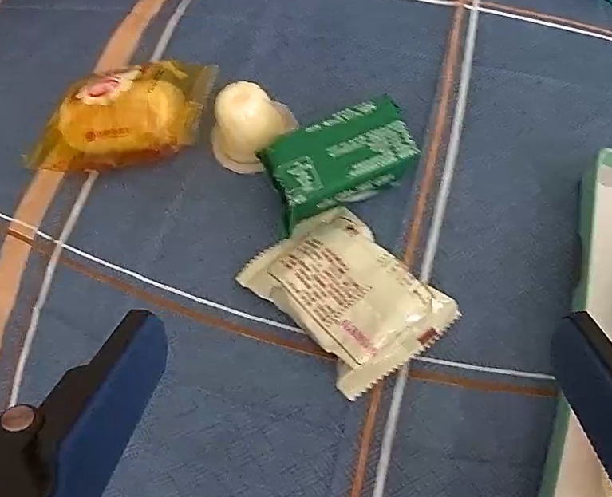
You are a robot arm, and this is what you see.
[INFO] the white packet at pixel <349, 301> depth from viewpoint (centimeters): 21
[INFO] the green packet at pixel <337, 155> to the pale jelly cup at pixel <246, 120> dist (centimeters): 5
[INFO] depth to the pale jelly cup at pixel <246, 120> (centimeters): 24
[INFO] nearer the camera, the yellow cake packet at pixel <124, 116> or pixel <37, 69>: yellow cake packet at pixel <124, 116>
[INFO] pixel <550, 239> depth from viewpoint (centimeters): 23
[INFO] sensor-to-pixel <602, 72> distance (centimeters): 25
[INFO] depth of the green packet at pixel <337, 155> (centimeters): 23
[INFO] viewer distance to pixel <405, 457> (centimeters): 20
